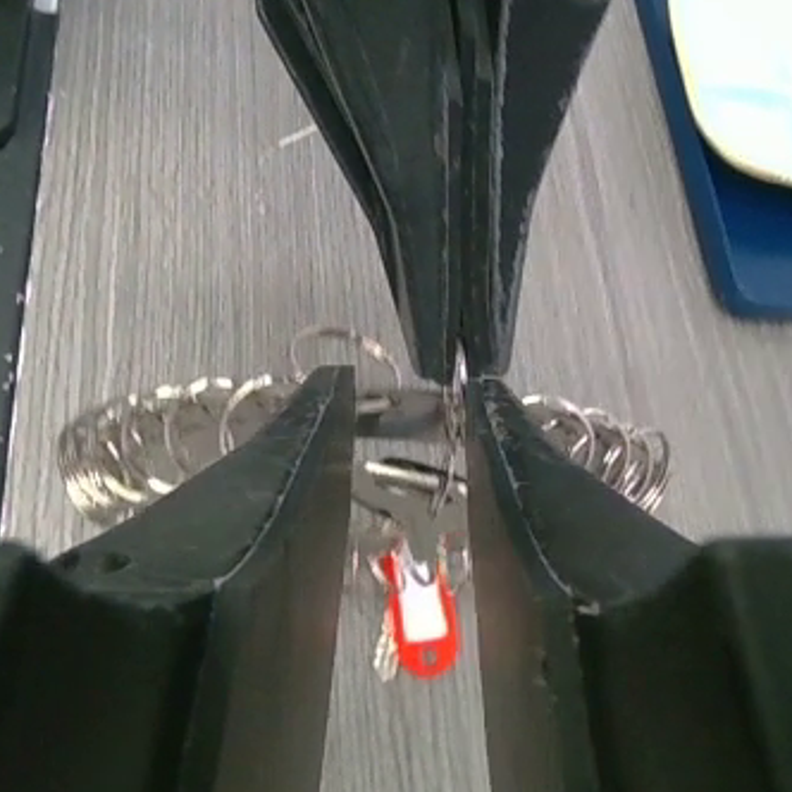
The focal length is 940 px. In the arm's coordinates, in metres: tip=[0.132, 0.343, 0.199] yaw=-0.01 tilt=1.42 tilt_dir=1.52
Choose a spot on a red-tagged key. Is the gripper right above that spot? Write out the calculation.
Red-tagged key: pixel (413, 630)
Where the gripper would land: (269, 618)
Gap right in the picture ≈ 0.046 m
Gap up in the picture ≈ -0.003 m
Picture right, in the arm's axes = (cos(yaw), sin(yaw)) = (cos(-0.01), sin(-0.01)) = (1.000, -0.010)
Picture up, in the arm's axes = (-sin(yaw), cos(yaw)) = (0.010, 1.000)
Move = gap right × picture right + gap up × picture up = 0.046 × (1.000, -0.010) + (-0.003) × (0.010, 1.000) = (0.046, -0.003) m
Target = tip + move = (0.132, 0.343) + (0.046, -0.003) = (0.178, 0.340) m
Length of the move = √(0.046² + (-0.003)²) = 0.046 m
Lined up (within 0.02 m)? 0.046 ≥ 0.02, so no
